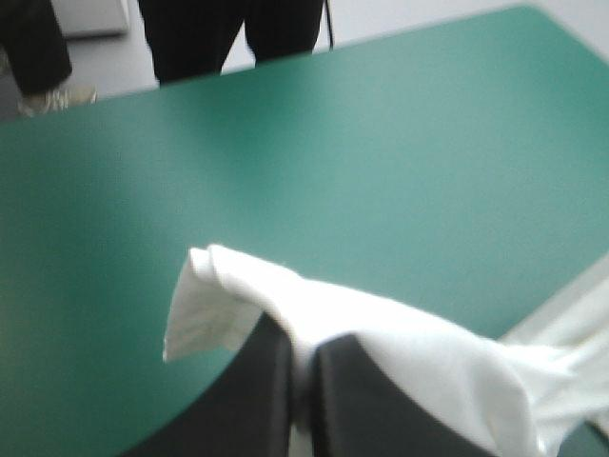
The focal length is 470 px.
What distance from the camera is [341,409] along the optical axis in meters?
0.070

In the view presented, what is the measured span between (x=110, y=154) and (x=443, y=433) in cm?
52.5

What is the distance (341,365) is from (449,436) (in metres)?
0.024

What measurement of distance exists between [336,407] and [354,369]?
0.012 m

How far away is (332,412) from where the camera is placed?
69 mm

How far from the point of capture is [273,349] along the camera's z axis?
0.089 meters

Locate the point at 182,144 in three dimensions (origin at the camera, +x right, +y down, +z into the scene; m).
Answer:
(-0.135, -0.070, 0.540)

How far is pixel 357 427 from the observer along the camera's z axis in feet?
0.212

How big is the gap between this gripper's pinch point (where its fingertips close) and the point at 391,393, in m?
0.047

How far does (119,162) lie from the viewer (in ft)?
1.709

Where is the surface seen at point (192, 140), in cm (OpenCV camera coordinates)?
(-12.4, -7.5, 54.3)

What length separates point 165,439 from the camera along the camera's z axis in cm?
6.2

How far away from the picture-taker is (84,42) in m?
1.784

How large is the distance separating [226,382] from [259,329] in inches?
0.77

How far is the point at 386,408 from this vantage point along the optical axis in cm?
7.0

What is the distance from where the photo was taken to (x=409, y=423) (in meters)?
0.066

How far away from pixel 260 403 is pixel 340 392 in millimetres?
13

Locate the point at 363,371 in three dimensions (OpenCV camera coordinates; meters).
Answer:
(0.011, 0.029, 0.082)
